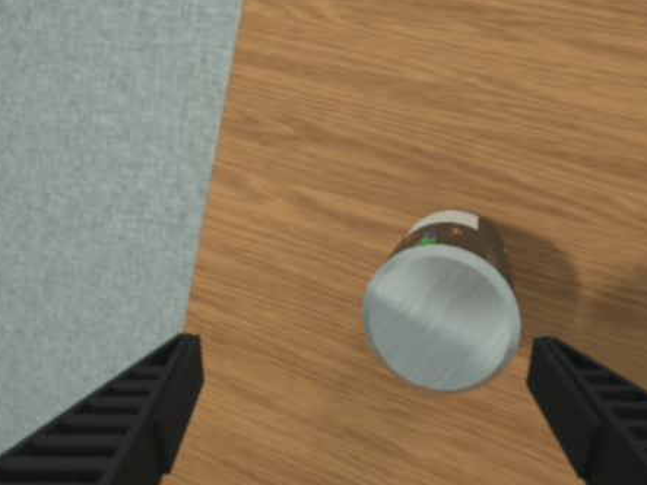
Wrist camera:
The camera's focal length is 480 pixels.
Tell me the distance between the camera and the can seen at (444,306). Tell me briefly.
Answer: Around 200 millimetres.
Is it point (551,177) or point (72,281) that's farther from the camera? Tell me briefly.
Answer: Point (72,281) is deeper.
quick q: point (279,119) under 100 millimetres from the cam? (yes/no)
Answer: no
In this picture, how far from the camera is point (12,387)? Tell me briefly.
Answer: Around 1629 millimetres.
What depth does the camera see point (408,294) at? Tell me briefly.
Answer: Looks like 204 millimetres.
